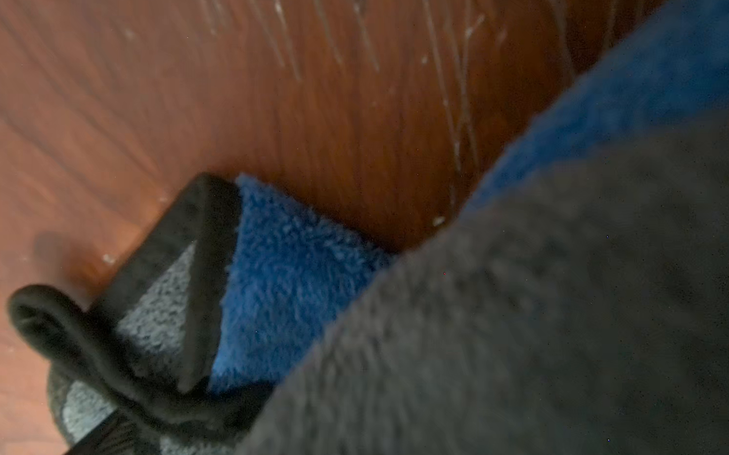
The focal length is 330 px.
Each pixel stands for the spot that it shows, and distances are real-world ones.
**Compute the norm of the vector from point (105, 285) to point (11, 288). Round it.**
1 inch

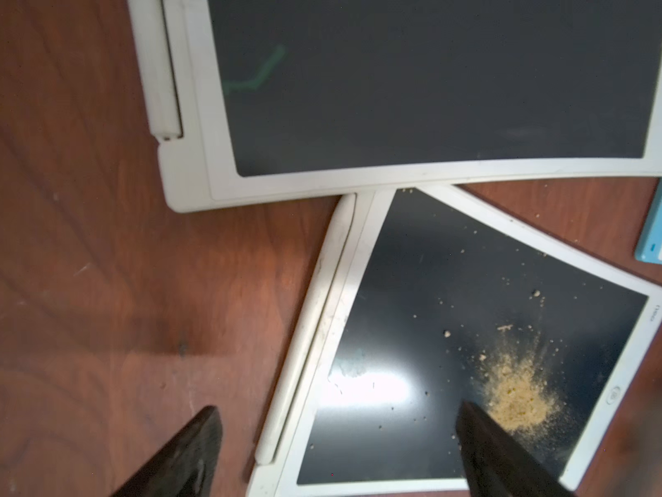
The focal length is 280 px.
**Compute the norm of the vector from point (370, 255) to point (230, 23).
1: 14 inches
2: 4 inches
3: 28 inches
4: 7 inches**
2

